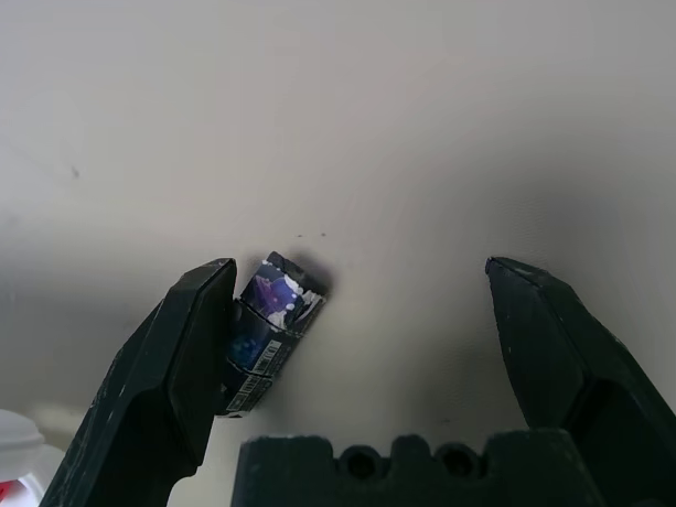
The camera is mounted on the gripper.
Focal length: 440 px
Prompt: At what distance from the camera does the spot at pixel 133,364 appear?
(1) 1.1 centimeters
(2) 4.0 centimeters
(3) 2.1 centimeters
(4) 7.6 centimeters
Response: (4)

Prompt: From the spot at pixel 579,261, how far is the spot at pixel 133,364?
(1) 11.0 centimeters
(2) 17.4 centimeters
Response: (1)

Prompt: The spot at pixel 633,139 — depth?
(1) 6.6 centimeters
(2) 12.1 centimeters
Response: (2)

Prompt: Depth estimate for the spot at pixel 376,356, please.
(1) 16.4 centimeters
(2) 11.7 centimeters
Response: (2)

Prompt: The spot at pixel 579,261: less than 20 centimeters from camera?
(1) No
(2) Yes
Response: (2)

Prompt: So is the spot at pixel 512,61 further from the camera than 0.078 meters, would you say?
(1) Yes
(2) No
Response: (1)

